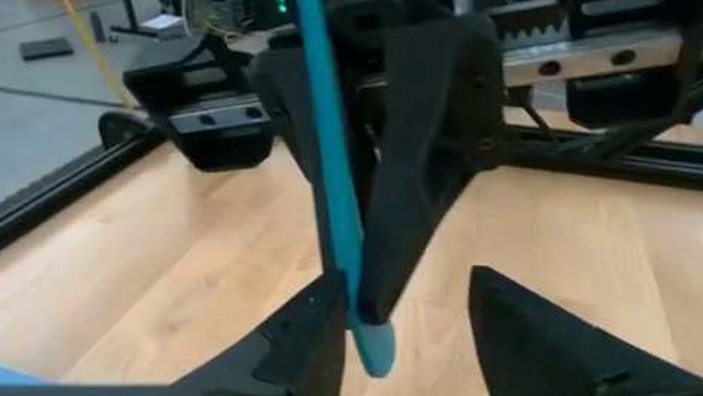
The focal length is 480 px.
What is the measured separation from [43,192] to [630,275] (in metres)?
0.535

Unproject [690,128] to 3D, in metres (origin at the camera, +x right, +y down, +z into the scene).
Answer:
(0.414, -0.085, 0.569)

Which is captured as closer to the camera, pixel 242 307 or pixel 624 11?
pixel 624 11

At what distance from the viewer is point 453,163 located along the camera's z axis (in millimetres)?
148

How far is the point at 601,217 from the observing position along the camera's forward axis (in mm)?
432

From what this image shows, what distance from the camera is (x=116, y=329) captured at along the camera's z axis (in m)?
0.336

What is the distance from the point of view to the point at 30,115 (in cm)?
294.9

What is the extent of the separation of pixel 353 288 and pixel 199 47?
0.340 feet

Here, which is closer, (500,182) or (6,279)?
(6,279)

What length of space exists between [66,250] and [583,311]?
425 millimetres

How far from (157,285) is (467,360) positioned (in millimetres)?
242

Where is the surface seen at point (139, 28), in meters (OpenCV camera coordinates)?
(-1.868, -1.493, 4.246)

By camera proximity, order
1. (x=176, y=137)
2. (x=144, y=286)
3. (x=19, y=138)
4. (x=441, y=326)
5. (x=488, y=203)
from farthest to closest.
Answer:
(x=19, y=138) → (x=488, y=203) → (x=144, y=286) → (x=441, y=326) → (x=176, y=137)

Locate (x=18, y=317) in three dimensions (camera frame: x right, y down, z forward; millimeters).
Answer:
(-245, 88, 348)

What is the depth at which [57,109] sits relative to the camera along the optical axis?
3010 millimetres

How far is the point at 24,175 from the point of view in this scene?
2.295 metres

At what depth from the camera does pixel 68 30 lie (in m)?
4.615

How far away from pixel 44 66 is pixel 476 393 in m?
4.478

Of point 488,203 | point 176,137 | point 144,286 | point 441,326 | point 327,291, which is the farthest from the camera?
point 488,203

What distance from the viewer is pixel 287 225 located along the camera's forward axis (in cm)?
43.9

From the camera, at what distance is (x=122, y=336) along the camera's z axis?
0.330 meters

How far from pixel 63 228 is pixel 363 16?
412 mm

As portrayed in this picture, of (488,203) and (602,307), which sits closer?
(602,307)
